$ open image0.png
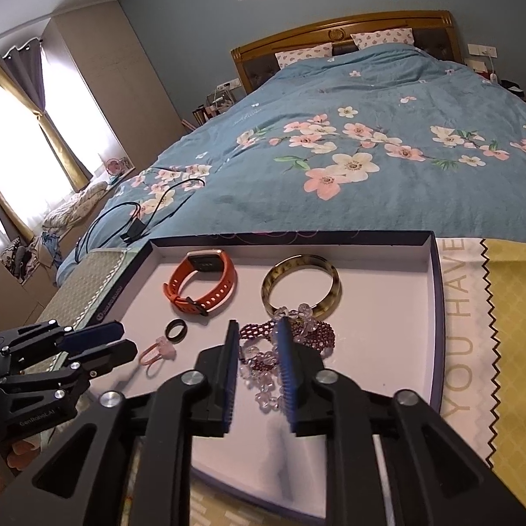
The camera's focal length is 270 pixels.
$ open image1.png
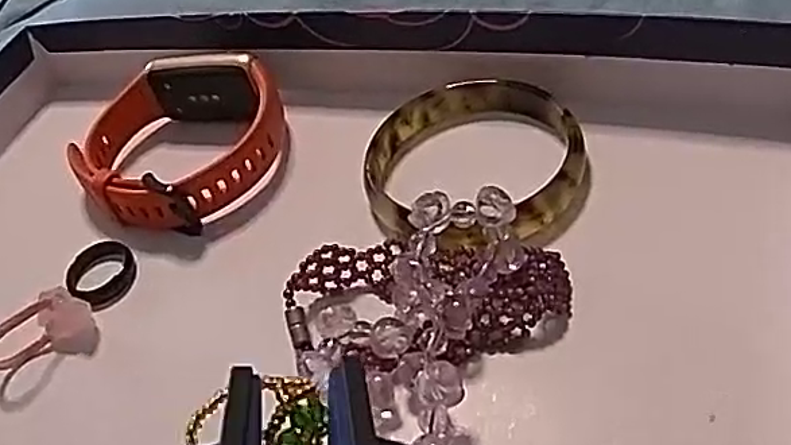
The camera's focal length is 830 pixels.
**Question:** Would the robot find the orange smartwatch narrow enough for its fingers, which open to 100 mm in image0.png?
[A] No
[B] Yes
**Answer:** [B]

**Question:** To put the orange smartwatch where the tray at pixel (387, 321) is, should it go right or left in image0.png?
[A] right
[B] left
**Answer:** [A]

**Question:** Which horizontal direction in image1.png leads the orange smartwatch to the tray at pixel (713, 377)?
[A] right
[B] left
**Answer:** [A]

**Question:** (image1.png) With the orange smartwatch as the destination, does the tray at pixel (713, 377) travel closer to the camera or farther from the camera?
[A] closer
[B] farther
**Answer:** [B]

